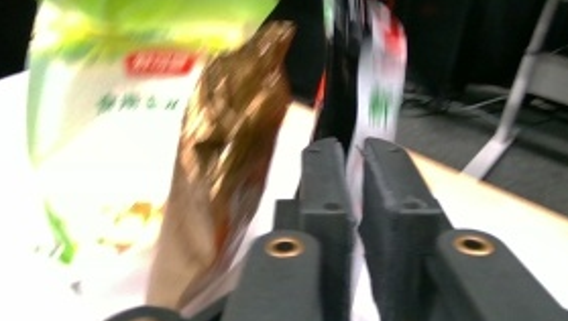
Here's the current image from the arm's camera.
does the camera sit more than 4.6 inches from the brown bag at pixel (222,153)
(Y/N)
Y.
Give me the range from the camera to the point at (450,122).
69 inches or so.
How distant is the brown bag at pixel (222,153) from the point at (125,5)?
Estimated: 5 inches.
